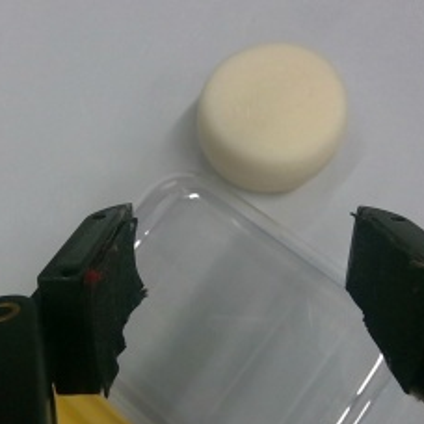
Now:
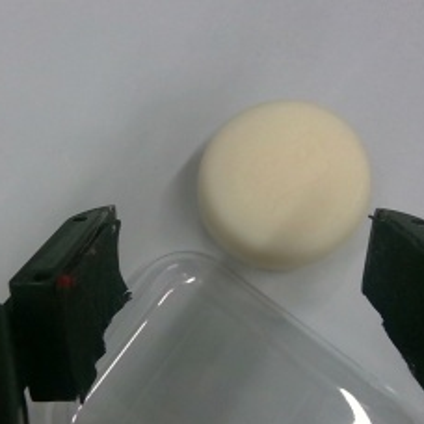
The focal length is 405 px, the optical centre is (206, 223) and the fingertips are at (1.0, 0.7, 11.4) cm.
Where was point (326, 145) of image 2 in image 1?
[309, 79]
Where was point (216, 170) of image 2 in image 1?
[212, 107]
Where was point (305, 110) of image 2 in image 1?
[292, 52]
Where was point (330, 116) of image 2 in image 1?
[313, 58]
